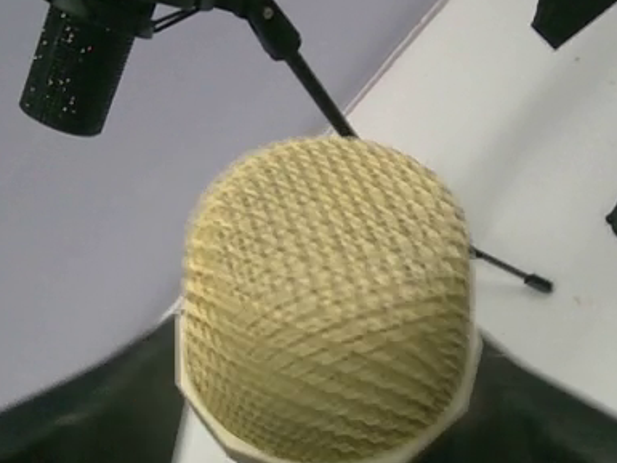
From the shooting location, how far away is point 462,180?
0.60 m

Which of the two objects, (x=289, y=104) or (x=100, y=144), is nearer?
(x=100, y=144)

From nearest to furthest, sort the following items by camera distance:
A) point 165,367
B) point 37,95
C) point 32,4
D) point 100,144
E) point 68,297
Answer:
1. point 165,367
2. point 37,95
3. point 32,4
4. point 100,144
5. point 68,297

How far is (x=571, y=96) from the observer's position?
59.0cm

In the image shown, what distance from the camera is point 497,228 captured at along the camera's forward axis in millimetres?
559

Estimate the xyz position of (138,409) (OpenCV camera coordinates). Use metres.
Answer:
(-0.030, 0.032, 0.112)

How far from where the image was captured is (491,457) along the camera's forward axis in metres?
0.10

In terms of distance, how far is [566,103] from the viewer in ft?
1.94

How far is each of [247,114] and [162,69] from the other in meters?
0.11

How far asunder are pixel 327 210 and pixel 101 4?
0.21 m

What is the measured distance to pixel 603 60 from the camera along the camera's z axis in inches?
23.32

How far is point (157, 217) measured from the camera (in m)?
0.66

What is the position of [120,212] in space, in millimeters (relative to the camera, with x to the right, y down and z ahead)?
(-185, -19, 635)

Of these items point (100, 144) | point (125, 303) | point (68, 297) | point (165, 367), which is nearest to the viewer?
point (165, 367)

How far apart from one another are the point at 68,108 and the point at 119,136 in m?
0.31

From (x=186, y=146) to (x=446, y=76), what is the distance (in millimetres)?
288

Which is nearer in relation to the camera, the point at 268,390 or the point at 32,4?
the point at 268,390

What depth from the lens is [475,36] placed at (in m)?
0.69

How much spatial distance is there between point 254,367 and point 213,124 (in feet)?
1.89

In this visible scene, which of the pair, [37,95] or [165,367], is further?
[37,95]

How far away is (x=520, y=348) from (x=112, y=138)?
40.8 cm

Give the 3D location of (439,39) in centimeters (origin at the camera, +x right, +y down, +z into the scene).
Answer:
(15.1, -22.0, 71.6)

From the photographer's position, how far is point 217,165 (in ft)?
2.23
